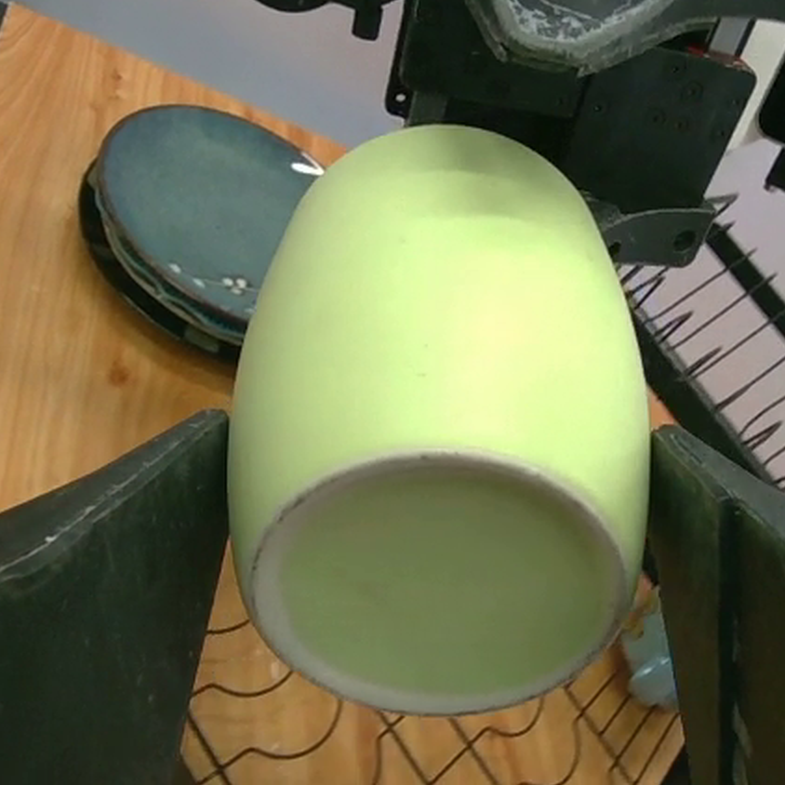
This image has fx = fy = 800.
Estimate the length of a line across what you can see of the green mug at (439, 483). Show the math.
Real span ~ 10.6 cm
Endpoints: (439, 125), (439, 713)
Span in pixels = 713 - 125 = 588 px
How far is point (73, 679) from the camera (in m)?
0.087
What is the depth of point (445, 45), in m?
0.198
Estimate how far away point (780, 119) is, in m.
0.248
